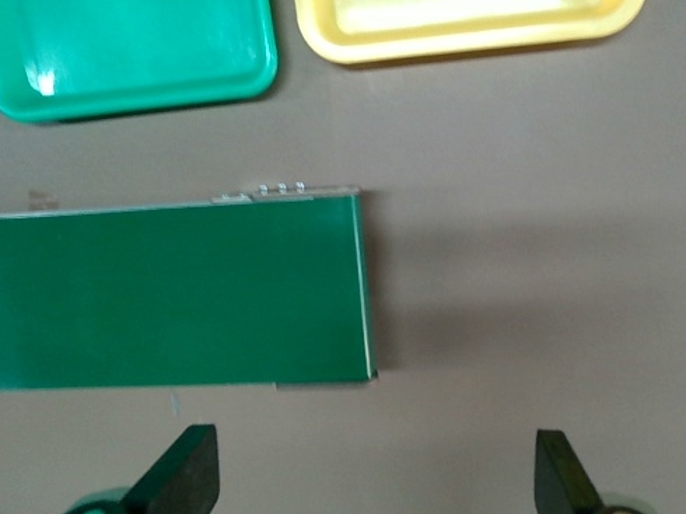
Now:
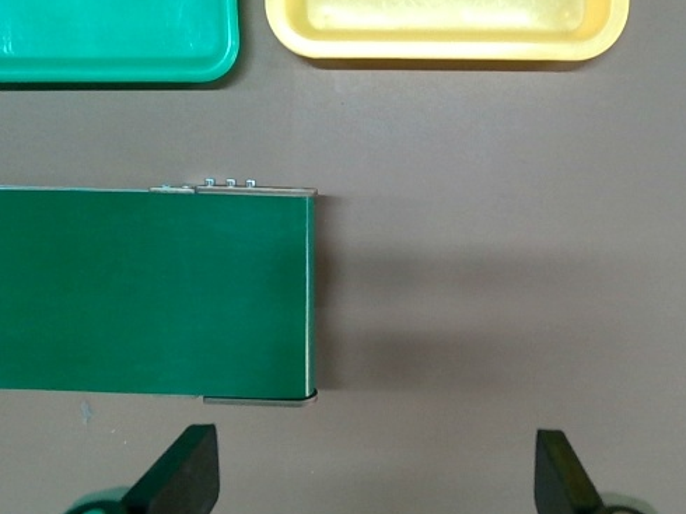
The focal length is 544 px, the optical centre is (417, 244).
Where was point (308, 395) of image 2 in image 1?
[370, 376]
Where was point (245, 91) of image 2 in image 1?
[287, 101]
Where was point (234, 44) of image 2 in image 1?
[272, 57]
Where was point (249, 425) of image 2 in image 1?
[320, 407]
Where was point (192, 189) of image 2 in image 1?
[248, 197]
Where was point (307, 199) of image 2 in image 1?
[352, 197]
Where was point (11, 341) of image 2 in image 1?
[108, 345]
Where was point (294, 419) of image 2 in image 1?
[360, 399]
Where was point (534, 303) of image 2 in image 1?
[577, 275]
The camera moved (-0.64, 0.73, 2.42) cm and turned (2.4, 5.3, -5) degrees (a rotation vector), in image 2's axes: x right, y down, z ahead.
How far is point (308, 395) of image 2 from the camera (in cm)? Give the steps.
Same point in image 1: (370, 376)
Lens distortion: small
With the camera's turn undone = (370, 376) rotated by (-2.4, -5.3, 5) degrees = (305, 395)
Shift in x = 305 - 308 = -3 px, too small to triangulate
Estimated depth ≈ 40.4 cm
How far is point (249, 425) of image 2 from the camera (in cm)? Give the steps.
Same point in image 1: (320, 407)
Lens distortion: small
With the camera's turn undone = (320, 407) rotated by (-2.4, -5.3, 5) degrees = (250, 424)
Shift in x = 250 - 249 = 1 px, too small to triangulate
Estimated depth ≈ 47.7 cm
